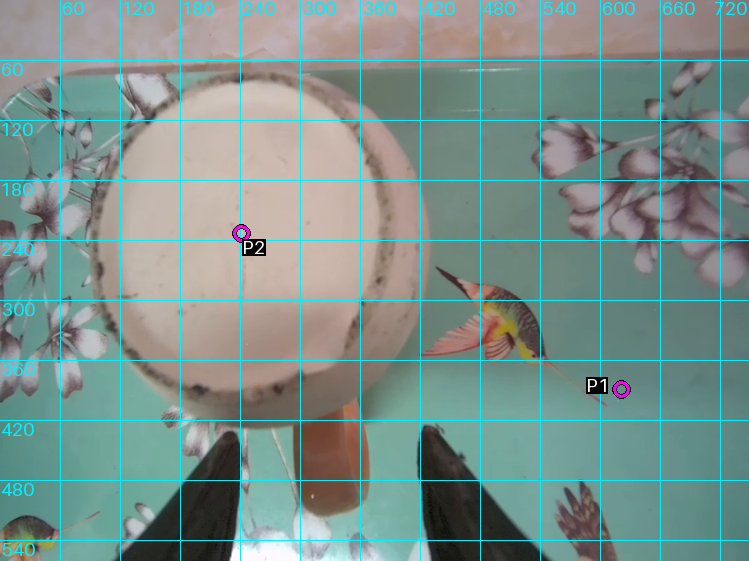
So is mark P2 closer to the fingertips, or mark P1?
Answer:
Mark P2.
